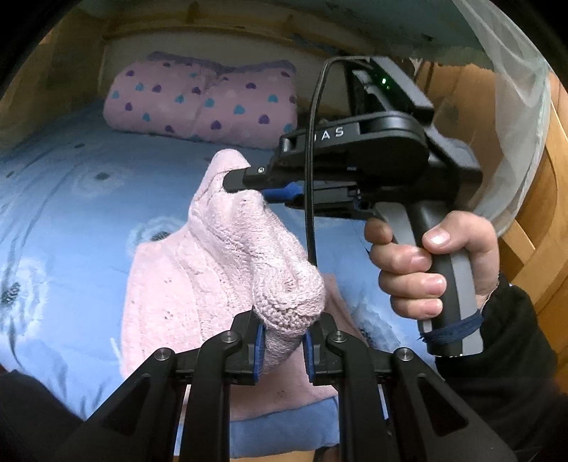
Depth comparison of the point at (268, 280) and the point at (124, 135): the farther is the point at (124, 135).
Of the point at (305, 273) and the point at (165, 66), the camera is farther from the point at (165, 66).
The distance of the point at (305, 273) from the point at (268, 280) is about 1.8 cm.
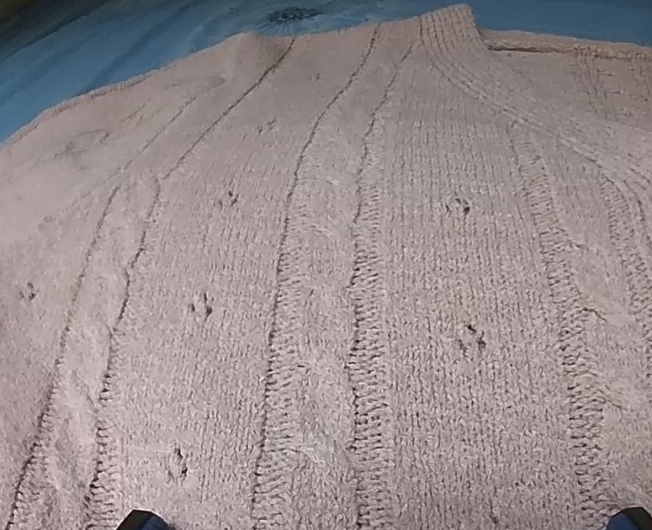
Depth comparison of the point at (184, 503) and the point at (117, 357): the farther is the point at (117, 357).
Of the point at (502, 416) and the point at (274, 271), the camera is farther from the point at (274, 271).
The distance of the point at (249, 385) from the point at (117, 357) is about 4.4 cm.
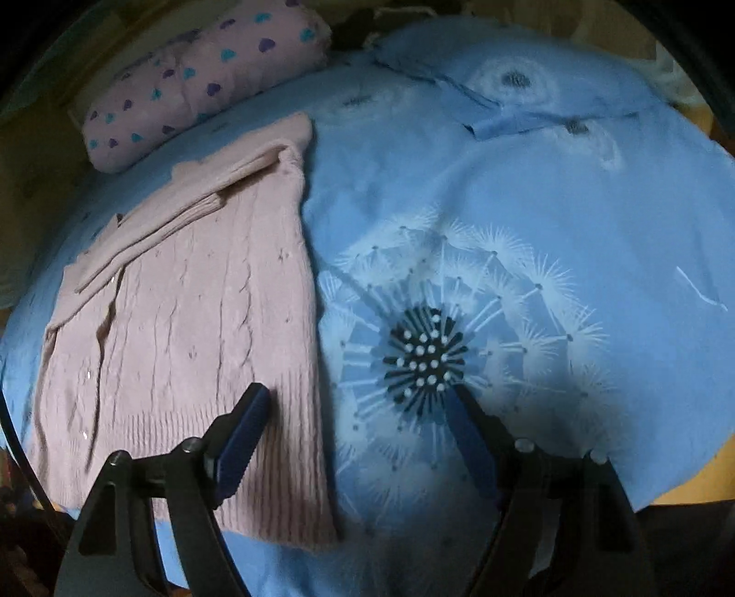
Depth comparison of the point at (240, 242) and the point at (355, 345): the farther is the point at (240, 242).
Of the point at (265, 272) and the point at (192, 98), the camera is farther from the point at (192, 98).
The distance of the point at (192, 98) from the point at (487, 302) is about 84.7 cm.
